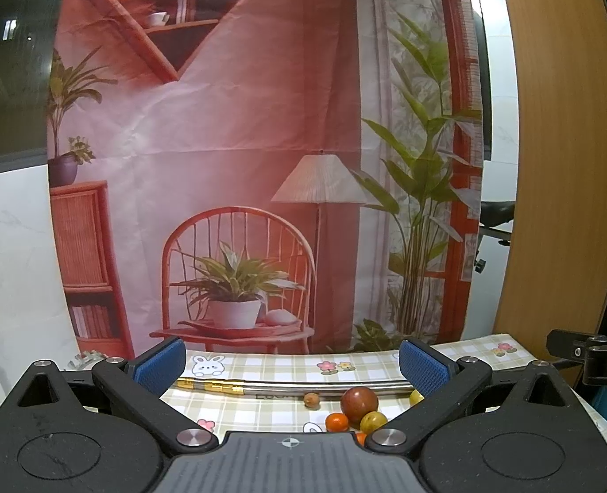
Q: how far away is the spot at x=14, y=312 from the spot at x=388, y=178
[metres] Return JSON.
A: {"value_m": 1.391}
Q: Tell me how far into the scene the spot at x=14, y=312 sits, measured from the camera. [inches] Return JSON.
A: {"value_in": 34.9}
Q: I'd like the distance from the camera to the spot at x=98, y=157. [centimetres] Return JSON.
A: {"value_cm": 70.7}
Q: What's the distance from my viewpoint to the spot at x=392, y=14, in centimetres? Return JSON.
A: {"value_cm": 71.3}
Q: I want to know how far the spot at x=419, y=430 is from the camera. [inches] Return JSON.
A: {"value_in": 2.4}
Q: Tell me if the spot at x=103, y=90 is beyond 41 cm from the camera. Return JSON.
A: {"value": true}
